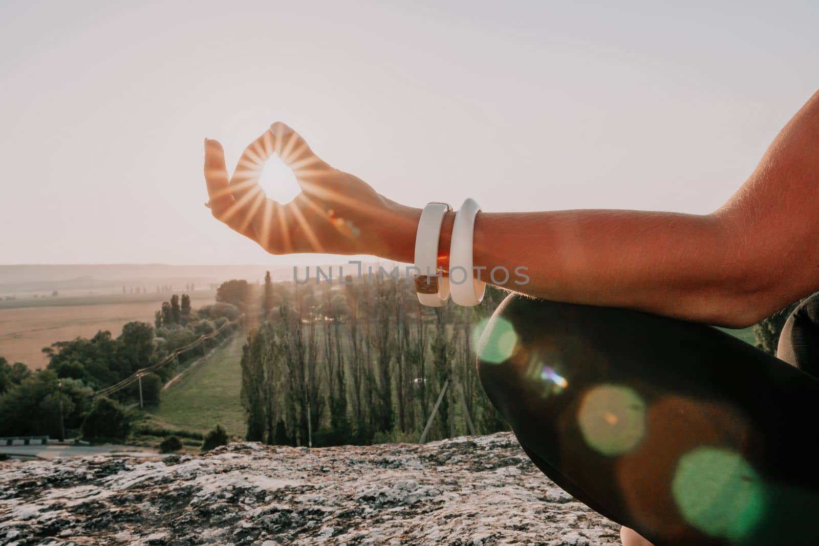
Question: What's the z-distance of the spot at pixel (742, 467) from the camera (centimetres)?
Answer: ~37.1 cm

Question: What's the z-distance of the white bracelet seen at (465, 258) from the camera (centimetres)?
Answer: ~42.3 cm

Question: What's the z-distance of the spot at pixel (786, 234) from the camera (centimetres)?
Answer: ~36.8 cm

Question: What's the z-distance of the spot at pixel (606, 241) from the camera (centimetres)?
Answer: ~38.8 cm

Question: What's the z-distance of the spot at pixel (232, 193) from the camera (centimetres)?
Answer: ~48.2 cm

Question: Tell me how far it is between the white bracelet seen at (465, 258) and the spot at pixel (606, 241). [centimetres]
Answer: ~9.6 cm

